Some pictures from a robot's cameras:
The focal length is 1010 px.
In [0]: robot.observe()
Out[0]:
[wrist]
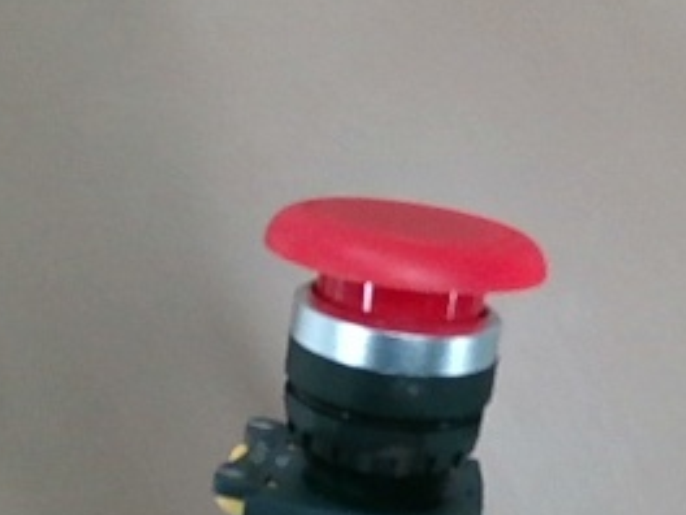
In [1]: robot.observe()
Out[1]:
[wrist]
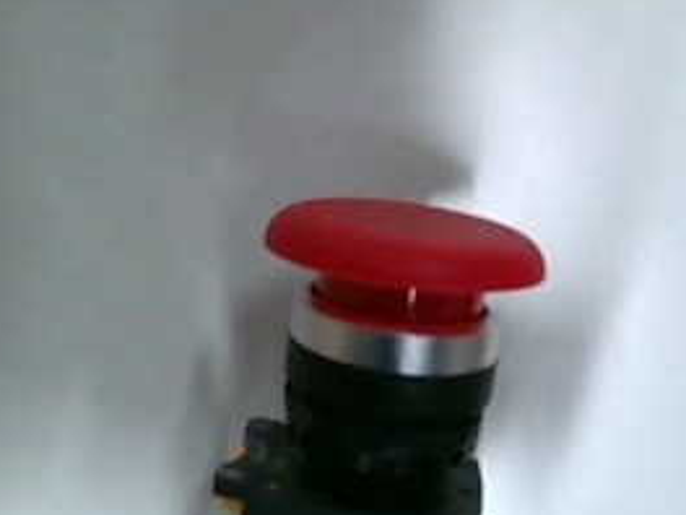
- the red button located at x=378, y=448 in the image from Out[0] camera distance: 0.134 metres
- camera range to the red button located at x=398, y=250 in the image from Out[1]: 0.130 metres
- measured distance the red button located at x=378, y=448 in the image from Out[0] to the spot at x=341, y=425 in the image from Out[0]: 0.006 metres
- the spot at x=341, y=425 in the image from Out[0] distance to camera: 0.135 metres
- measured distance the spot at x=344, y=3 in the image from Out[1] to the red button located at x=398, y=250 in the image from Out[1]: 0.075 metres
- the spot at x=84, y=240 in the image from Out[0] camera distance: 0.455 metres
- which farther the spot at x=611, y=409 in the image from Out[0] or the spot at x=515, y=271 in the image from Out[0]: The spot at x=611, y=409 in the image from Out[0]
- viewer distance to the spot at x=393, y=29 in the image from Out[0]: 0.466 metres
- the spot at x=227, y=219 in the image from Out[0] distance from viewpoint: 0.456 metres
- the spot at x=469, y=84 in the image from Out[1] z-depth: 0.192 metres
